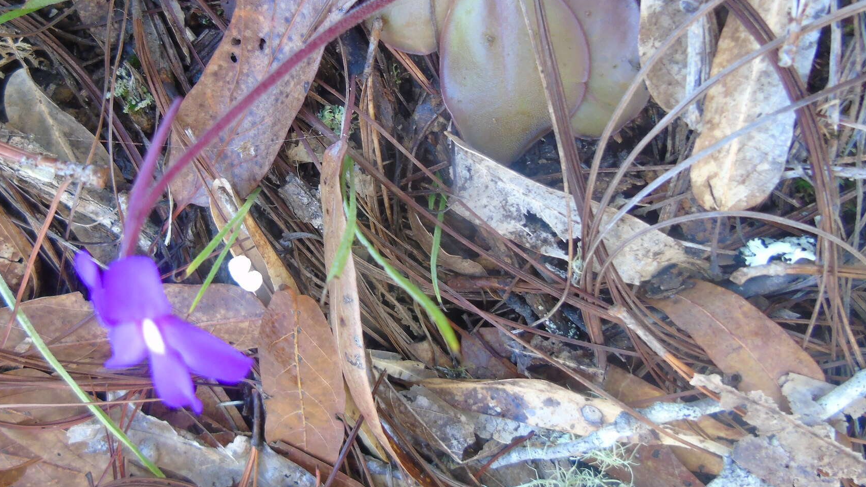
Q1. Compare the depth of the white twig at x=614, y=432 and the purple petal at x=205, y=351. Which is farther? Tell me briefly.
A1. Looks like the white twig.

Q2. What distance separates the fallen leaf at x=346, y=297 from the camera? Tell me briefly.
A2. About 141 mm.

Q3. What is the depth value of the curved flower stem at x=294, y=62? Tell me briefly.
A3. It's 107 mm away.

